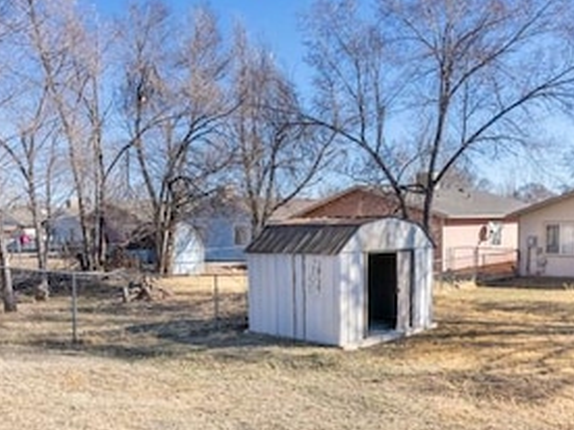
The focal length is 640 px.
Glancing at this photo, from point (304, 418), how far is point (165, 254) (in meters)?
18.7

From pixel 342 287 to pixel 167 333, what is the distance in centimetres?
345

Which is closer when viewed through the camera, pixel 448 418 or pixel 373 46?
pixel 448 418

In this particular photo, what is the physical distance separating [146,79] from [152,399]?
57.0ft

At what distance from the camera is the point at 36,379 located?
293 inches

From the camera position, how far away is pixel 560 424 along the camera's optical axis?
559 centimetres

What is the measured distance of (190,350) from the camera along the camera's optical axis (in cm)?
935

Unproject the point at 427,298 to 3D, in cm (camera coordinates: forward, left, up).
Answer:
(1115, -247, -149)

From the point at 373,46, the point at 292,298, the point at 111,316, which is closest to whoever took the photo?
the point at 292,298

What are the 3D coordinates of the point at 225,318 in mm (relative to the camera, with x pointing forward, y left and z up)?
(12300, 1188, -2043)

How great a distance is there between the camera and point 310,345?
954cm

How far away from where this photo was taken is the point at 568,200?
2073 centimetres

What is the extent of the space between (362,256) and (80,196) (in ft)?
44.4

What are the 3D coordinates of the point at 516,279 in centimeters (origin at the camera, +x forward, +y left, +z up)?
(2056, -745, -213)

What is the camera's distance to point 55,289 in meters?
18.0

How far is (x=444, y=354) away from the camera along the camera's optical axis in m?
8.94

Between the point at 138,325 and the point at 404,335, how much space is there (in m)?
5.04

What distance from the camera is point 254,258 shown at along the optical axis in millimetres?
10539

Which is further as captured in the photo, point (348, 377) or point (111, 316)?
point (111, 316)

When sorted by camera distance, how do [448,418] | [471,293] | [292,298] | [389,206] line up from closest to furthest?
1. [448,418]
2. [292,298]
3. [471,293]
4. [389,206]

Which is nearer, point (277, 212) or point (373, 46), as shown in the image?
point (373, 46)

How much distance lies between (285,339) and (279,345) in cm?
45

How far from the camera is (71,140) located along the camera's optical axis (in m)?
19.7
